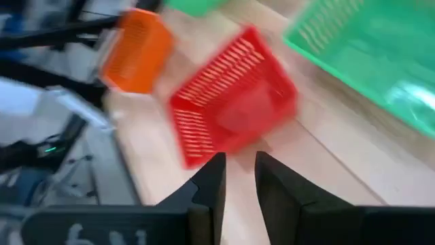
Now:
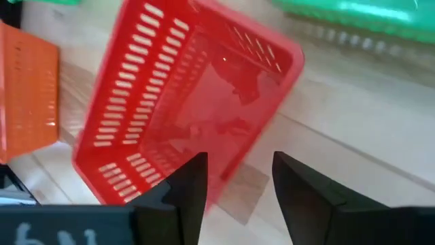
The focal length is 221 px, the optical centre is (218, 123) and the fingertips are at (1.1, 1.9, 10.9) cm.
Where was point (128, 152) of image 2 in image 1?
[195, 109]
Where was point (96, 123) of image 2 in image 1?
[187, 85]
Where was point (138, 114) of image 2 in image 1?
[210, 91]
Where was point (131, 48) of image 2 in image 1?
[225, 56]
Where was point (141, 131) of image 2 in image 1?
[207, 101]
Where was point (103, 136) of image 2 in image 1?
[187, 94]
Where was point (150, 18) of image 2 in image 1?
[244, 47]
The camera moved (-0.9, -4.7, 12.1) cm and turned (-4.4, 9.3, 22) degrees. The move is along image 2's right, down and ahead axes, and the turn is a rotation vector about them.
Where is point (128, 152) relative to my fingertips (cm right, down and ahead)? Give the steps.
In image 1: (195, 109)
Lens distortion: small
Without the rotation = (195, 109) rotated by (4.4, -9.3, -22) degrees = (151, 109)
Parallax in y = 109 - 152 = -43 px
Pixels from centre = 109 - 123 = -14 px
Depth = (focal length * move down - pixels from centre * move ahead) / parallax = (221 * (-4.7) - (-14) * 12.1) / (-43) = (-1038.7 - (-169.4)) / (-43) = -869.3 / (-43) = 20.2 cm
Right of the camera = (x - centre x) * depth / focal length = (128 - 218) * 20.2 / 221 = -8.2 cm
Down from the camera = (y - centre y) * depth / focal length = (152 - 123) * 20.2 / 221 = 2.7 cm
Offset = (right, down, depth) - fingertips = (-8.2, 2.7, 20.2) - (1.1, 1.9, 10.9) = (-9.3, 0.8, 9.3) cm
Between the fingers? no
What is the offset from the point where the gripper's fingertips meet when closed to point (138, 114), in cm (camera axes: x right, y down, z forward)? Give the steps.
In image 1: (210, 91)
Lens distortion: small
Without the rotation = (210, 91) rotated by (4.4, -9.3, -22) degrees = (159, 85)
Parallax in y = 85 - 114 = -29 px
Pixels from centre = 85 - 123 = -38 px
Depth = (focal length * move down - pixels from centre * move ahead) / parallax = (221 * (-4.7) - (-38) * 12.1) / (-29) = (-1038.7 - (-459.8)) / (-29) = -578.9 / (-29) = 20.0 cm
Right of the camera = (x - centre x) * depth / focal length = (138 - 218) * 20.0 / 221 = -7.2 cm
Down from the camera = (y - centre y) * depth / focal length = (114 - 123) * 20.0 / 221 = -0.8 cm
Offset = (right, down, depth) - fingertips = (-7.2, -0.8, 20.0) - (1.1, 1.9, 10.9) = (-8.3, -2.7, 9.1) cm
Between the fingers? no
